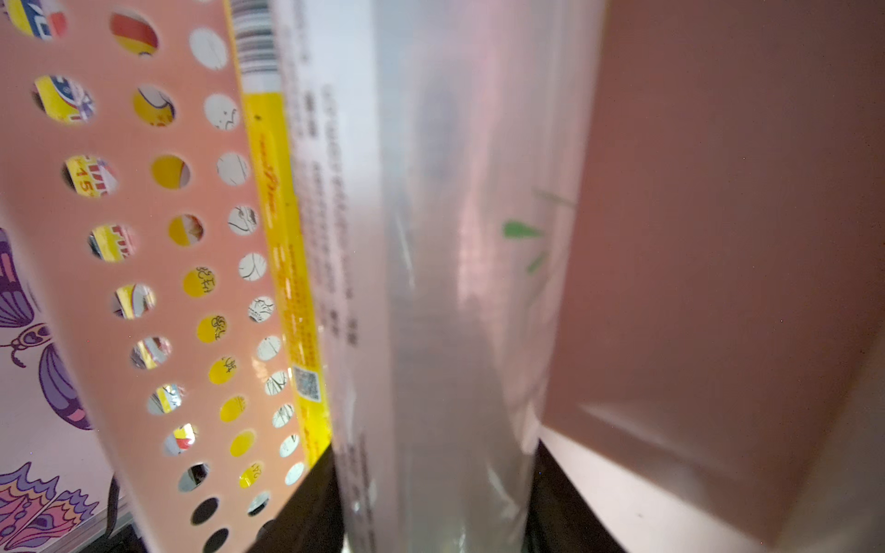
how far should the hand go to the side and up or down to be in front of the yellow-labelled plastic-wrap roll near <256, 24>
(Unit: millimeters) 41 millimetres left and 103 millimetres up
tcp to the yellow-labelled plastic-wrap roll near <256, 24> along the approach axis, how far
(Unit: millimeters) 23 millimetres
